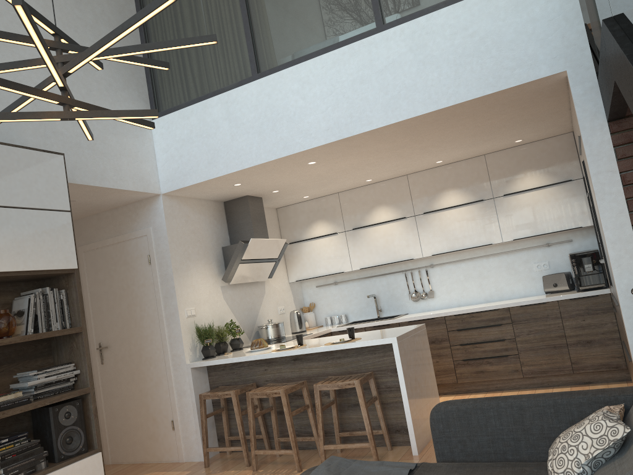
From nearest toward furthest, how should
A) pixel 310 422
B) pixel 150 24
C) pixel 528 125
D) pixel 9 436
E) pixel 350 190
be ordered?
pixel 9 436 → pixel 310 422 → pixel 528 125 → pixel 150 24 → pixel 350 190

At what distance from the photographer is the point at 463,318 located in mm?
5593

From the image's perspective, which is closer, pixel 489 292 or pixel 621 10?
pixel 621 10

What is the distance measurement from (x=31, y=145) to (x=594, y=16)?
3789 millimetres

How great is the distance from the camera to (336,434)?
432 centimetres

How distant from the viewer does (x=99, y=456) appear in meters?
3.49

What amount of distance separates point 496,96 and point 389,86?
0.77 meters

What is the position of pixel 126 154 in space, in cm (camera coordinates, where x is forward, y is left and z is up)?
(473, 164, 72)

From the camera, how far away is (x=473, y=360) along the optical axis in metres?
5.54

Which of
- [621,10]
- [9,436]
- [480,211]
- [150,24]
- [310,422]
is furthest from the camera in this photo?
[480,211]

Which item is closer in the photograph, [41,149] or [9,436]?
[9,436]

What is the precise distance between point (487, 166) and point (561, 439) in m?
4.07

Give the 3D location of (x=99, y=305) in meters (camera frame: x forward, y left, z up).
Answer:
(5.34, 2.11, -0.66)

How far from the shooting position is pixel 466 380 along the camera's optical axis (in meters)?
5.57

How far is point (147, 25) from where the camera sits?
17.0ft

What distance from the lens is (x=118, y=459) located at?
5202 mm

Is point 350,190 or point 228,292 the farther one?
point 350,190

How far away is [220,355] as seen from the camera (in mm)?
5074

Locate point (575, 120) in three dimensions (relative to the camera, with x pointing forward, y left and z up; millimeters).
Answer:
(3928, -1858, 839)

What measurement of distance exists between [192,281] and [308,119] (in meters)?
1.93

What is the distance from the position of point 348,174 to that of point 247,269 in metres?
1.44

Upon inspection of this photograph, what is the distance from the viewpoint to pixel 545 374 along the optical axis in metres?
5.24

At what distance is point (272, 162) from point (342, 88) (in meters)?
0.85
